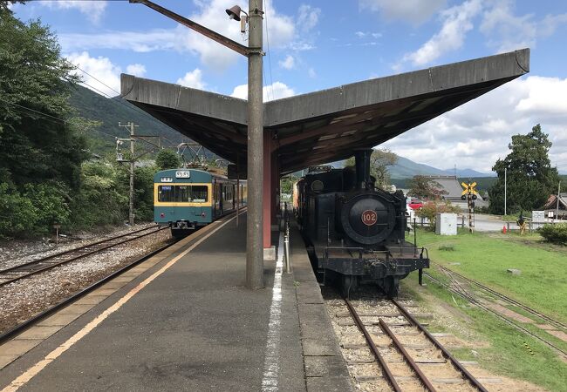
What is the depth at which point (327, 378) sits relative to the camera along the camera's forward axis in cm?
419

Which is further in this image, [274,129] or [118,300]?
[274,129]

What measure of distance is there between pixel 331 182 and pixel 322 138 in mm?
1729

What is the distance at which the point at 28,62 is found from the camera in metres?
17.8

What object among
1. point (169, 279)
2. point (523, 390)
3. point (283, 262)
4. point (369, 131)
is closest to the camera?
point (523, 390)

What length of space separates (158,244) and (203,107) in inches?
405

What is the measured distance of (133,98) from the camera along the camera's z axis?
29.8ft

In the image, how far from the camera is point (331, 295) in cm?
1019

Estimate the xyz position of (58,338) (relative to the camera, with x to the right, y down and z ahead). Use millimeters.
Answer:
(-2768, 1751, 5305)

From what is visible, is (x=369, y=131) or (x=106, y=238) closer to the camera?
(x=369, y=131)

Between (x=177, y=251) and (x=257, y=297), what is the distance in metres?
5.70

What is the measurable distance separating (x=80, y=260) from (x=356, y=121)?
9.48 metres

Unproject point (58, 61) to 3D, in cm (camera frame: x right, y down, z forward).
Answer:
(-979, -585, 1877)

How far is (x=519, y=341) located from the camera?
26.2 feet

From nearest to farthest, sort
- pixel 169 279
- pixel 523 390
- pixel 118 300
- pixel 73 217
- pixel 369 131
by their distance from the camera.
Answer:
pixel 523 390
pixel 118 300
pixel 169 279
pixel 369 131
pixel 73 217

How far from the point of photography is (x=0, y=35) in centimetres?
1684

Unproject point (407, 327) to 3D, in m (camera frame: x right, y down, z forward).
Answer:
(2.29, 2.43, 7.95)

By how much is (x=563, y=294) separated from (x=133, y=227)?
2227 cm

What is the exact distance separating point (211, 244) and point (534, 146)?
51.0 metres

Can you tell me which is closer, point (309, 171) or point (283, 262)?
point (283, 262)

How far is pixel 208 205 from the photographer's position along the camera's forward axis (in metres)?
18.2

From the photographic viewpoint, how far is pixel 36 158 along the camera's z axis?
695 inches

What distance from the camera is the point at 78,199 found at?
21328 millimetres
